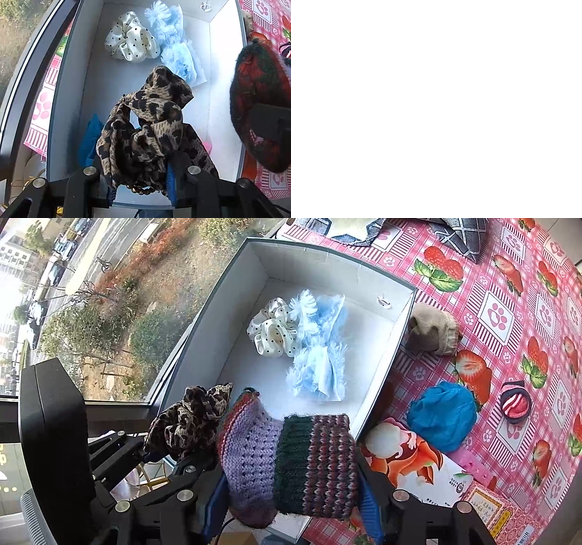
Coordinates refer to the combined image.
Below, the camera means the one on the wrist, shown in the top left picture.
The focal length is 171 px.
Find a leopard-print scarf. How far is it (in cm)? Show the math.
Pixel: (145, 128)
Edge pixels: (96, 150), (183, 122)
Size in pixels = √((183 - 96)² + (150 - 122)²) = 91 px
Real size ≈ 4.4 cm
Depth = focal length × real size / size in pixels = 171 × 4.4 / 91 = 8.3 cm
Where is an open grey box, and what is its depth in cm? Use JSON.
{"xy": [68, 61], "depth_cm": 16.1}
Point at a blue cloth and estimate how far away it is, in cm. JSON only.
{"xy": [90, 139], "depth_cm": 20.0}
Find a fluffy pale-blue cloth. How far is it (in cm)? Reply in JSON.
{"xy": [173, 39], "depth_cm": 22.1}
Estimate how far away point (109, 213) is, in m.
0.71
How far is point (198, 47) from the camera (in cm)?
27.1
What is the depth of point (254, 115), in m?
0.07
